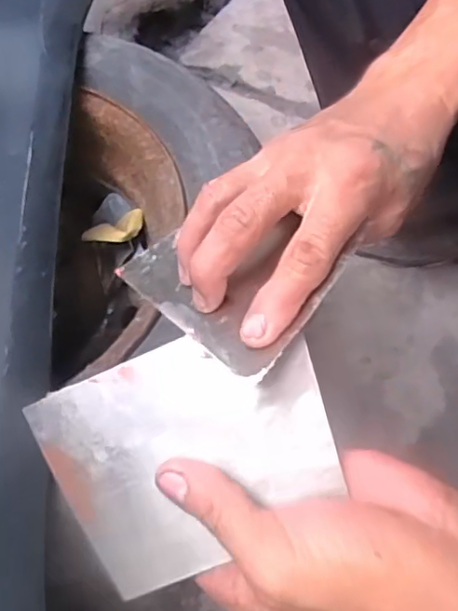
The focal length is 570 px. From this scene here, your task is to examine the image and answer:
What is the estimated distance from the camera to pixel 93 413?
0.948 feet

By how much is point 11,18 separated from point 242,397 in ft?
1.756

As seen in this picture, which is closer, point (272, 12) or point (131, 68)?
point (131, 68)

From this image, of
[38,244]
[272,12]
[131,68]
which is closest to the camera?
[38,244]

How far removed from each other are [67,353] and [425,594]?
18.26 inches

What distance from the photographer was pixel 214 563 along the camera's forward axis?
280mm

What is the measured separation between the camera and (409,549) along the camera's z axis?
0.784ft

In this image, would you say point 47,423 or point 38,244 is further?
point 38,244

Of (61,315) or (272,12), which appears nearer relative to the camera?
(61,315)

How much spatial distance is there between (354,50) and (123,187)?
305 millimetres

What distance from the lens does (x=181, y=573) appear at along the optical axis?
0.279m

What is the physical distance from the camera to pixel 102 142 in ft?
2.059

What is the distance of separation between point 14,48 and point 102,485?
19.27 inches

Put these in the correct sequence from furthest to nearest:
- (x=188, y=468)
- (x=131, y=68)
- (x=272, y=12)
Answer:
(x=272, y=12) > (x=131, y=68) > (x=188, y=468)

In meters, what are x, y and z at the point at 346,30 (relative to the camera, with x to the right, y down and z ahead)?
(0.088, -0.209, 0.430)

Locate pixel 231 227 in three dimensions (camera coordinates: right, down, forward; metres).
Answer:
(0.000, -0.037, 0.272)

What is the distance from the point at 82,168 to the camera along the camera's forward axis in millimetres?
710

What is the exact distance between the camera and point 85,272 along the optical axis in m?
0.651

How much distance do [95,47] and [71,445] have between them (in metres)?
0.491

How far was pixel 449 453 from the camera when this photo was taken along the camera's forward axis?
63.2cm

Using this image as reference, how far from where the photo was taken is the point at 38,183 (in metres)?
0.517

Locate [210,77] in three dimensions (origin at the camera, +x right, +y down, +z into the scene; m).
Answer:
(-0.028, -0.347, 0.844)

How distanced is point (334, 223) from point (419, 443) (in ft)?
1.399
